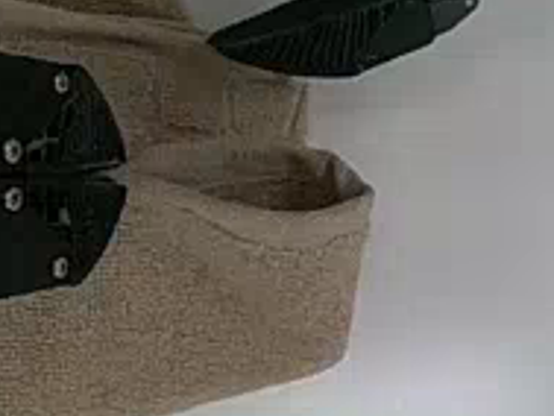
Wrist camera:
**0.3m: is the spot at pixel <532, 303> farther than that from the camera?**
Yes.

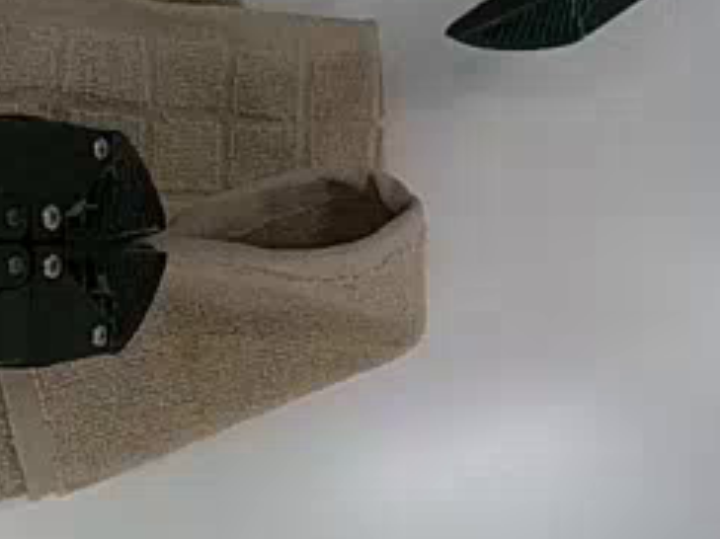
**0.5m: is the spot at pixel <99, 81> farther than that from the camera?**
No.

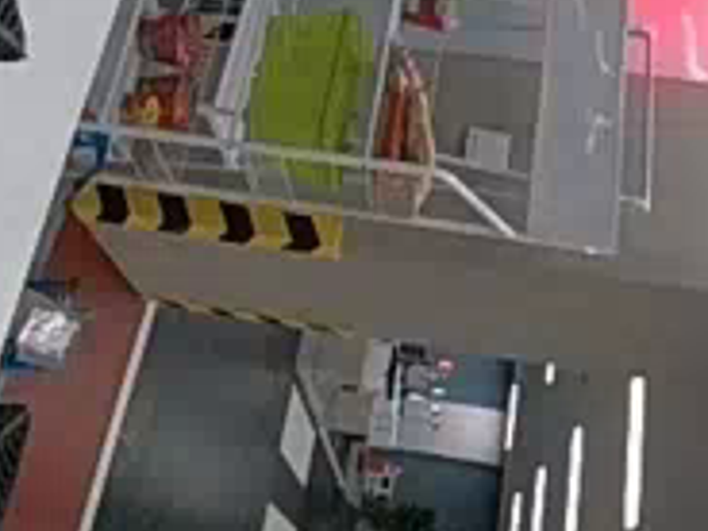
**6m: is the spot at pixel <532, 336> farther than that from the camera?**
No.

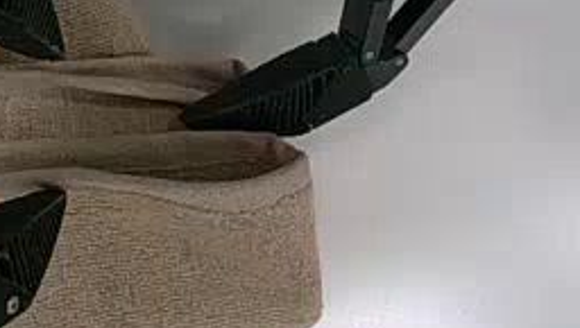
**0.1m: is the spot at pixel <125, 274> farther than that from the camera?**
Yes.

